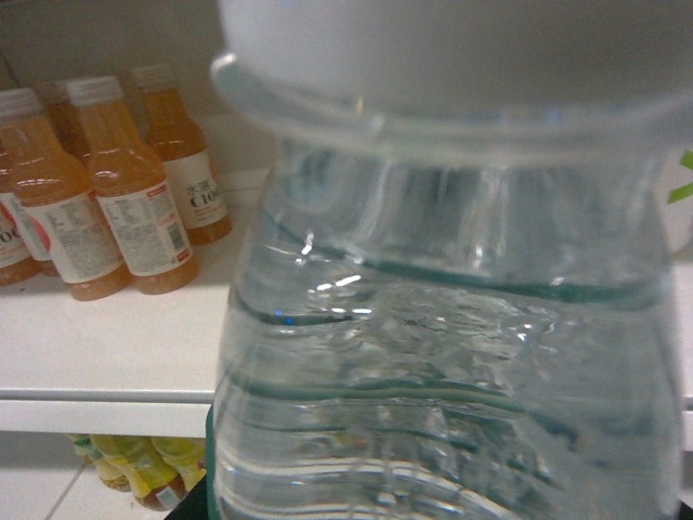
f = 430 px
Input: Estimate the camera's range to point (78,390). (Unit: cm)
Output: 32.8 cm.
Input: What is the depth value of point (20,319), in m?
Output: 0.425 m.
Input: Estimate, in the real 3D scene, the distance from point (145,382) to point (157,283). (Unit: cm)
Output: 12.7 cm.
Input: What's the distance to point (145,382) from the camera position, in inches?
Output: 12.8 in.
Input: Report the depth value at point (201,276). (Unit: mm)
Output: 450 mm.
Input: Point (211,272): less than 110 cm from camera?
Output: Yes.
